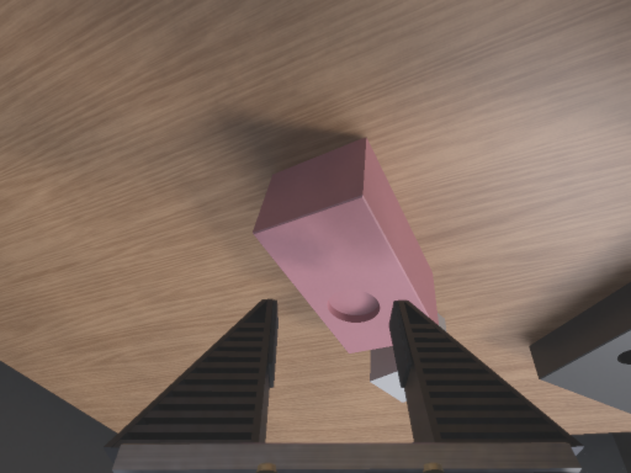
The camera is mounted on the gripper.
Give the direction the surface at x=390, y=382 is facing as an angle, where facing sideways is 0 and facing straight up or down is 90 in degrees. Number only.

89

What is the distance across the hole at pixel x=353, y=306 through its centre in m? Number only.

0.02

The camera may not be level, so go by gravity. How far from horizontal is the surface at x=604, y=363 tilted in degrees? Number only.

0

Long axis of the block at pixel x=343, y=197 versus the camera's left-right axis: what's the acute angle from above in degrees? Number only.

62

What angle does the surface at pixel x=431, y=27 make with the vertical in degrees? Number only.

90

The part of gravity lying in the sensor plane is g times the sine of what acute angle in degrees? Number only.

43

